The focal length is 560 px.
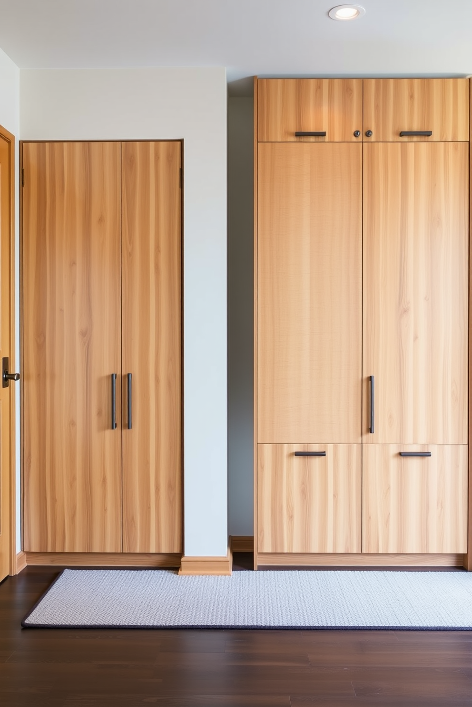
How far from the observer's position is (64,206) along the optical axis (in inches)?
119

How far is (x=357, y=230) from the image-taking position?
118 inches

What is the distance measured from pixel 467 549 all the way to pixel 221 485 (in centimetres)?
137

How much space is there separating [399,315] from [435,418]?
587mm

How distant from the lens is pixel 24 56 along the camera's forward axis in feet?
9.35

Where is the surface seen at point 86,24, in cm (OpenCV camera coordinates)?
(-68, -149, 254)

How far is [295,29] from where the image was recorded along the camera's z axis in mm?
2590

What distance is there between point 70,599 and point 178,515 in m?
0.67

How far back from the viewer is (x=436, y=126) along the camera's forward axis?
2.99m

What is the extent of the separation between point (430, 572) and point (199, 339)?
1762mm

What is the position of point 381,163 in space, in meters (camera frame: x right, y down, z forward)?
(0.78, -1.01, 2.99)

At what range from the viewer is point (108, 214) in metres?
3.01

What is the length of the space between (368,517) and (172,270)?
170 cm

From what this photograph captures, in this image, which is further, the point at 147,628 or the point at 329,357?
the point at 329,357

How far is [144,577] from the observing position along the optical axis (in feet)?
9.71

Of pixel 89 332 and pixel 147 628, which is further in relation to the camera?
pixel 89 332

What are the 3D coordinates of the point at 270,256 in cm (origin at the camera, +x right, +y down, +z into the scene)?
(18, -52, 300)

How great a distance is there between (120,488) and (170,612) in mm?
734

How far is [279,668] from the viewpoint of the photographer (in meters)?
2.15

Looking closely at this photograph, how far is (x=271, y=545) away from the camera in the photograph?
3.03 m
